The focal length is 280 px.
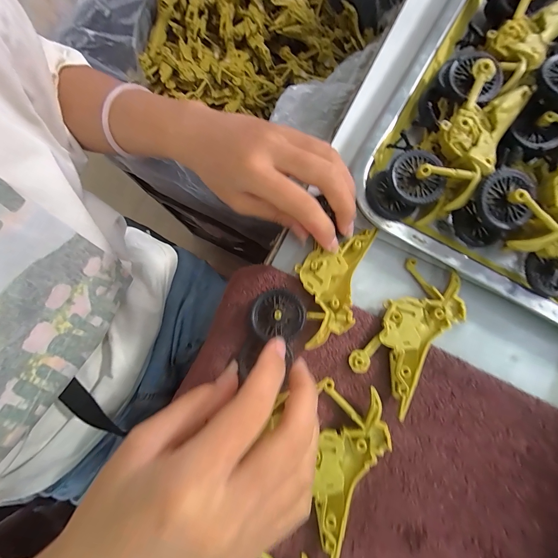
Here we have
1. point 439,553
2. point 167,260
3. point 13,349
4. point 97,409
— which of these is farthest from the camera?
point 167,260

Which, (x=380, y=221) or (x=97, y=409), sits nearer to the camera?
(x=380, y=221)

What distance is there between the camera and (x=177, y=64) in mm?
487

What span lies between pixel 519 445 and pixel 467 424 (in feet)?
0.117

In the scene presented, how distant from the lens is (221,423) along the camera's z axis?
12.7 cm

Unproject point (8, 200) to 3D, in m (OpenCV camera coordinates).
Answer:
(-0.175, -0.051, 0.192)

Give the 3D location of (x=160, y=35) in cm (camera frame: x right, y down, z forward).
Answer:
(-20.3, -42.3, 48.8)

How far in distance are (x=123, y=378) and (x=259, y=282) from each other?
0.625 ft

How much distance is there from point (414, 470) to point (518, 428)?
0.255 feet

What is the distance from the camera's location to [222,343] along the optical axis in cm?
21.2

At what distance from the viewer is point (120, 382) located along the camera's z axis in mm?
296

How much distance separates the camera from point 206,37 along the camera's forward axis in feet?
1.753

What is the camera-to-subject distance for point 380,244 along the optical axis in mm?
221

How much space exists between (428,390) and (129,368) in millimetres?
279

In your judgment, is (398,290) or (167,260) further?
(167,260)

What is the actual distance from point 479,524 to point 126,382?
312 mm

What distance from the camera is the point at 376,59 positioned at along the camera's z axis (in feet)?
0.784

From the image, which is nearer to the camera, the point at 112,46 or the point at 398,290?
the point at 398,290

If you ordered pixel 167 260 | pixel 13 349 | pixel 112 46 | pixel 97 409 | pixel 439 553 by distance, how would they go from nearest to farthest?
pixel 439 553 < pixel 13 349 < pixel 97 409 < pixel 167 260 < pixel 112 46

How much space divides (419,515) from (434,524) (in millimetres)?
11

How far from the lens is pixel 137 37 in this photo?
1.503ft

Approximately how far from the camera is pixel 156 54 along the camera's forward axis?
50.0 cm

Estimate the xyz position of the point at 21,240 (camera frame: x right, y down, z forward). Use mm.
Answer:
(-175, -27, 202)
